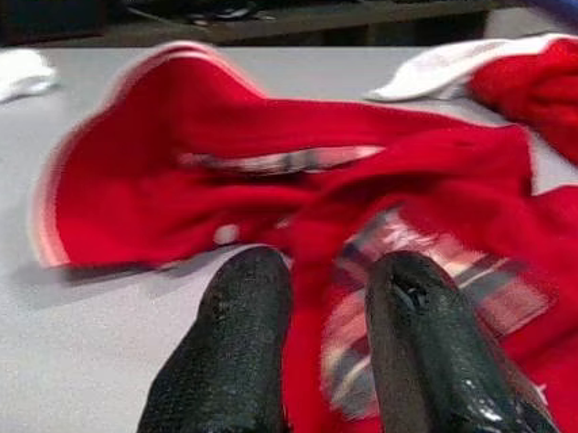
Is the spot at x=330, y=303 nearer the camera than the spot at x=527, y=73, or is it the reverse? Comparing the spot at x=330, y=303 with the spot at x=527, y=73, the nearer to the camera is the spot at x=330, y=303.
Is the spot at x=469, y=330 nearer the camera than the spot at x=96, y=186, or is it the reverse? Comparing the spot at x=469, y=330 with the spot at x=96, y=186, the nearer to the camera is the spot at x=469, y=330.
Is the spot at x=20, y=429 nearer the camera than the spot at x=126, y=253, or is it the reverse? Comparing the spot at x=20, y=429 with the spot at x=126, y=253, the nearer to the camera is the spot at x=20, y=429.
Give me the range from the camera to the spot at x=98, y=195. The depth at the spot at x=98, y=195 is 322 mm.
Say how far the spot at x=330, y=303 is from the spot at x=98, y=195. The direct distance between the spot at x=330, y=303 and the spot at x=98, y=195 works out to 165 mm.
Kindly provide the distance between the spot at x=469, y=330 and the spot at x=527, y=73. The straight-line distance between the spot at x=469, y=330 and the spot at x=527, y=73 is 494 mm.
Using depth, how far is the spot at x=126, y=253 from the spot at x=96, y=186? The Euclidean distance from the spot at x=126, y=253 to the spot at x=96, y=186 measures 55 mm.
